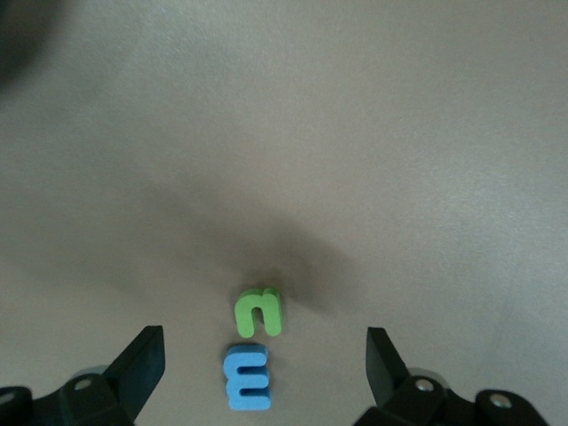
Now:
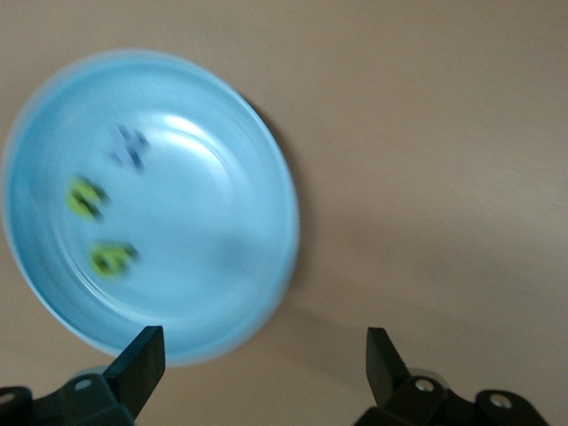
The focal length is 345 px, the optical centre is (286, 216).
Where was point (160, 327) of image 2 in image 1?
on the gripper
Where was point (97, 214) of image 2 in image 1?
out of view
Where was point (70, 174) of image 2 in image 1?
out of view
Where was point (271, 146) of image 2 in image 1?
out of view
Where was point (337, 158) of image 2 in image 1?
out of view
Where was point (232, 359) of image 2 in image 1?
out of view
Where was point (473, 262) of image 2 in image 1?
[289, 68]
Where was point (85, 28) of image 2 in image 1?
out of view
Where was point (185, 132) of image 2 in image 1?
out of view
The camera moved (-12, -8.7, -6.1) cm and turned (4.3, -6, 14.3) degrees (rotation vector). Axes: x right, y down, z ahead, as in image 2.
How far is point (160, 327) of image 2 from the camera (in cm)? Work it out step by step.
In image 1: it moves with the camera, so can't triangulate
Estimated depth ≈ 14.7 cm
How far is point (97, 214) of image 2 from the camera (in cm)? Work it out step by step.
In image 1: out of view, so can't triangulate
Estimated depth ≈ 24.7 cm
